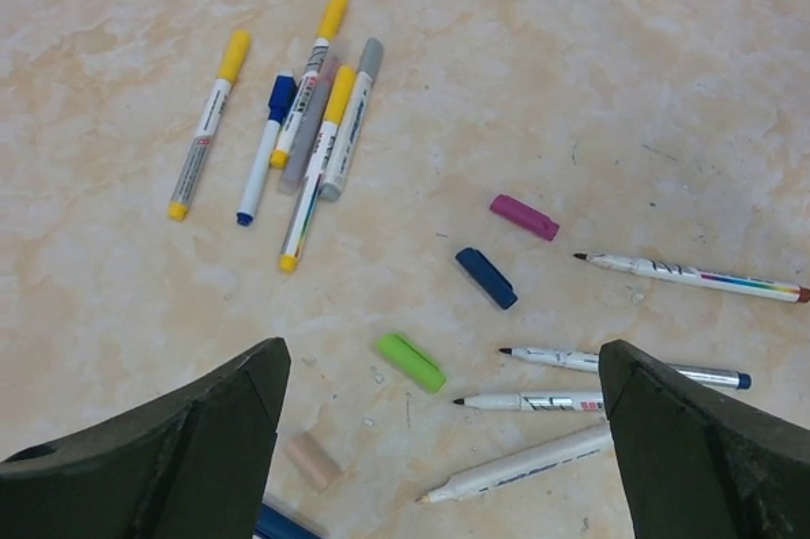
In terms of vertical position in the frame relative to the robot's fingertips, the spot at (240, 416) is further down.
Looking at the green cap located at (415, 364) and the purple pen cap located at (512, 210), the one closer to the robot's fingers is the green cap.
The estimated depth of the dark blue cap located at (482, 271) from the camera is 12 inches.
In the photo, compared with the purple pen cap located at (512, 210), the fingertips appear lower.
